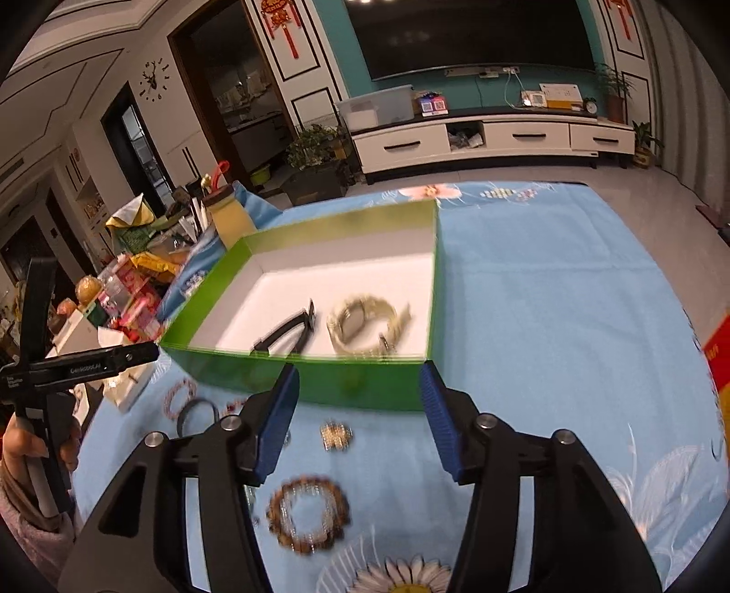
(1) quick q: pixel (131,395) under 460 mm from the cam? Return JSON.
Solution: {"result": true}
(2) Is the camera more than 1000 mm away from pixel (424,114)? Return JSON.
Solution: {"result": true}
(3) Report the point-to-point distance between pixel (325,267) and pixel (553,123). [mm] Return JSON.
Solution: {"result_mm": 1798}
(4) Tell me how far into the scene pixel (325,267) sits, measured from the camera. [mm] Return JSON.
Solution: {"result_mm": 375}
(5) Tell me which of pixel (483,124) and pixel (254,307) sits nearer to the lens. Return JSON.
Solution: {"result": "pixel (254,307)"}
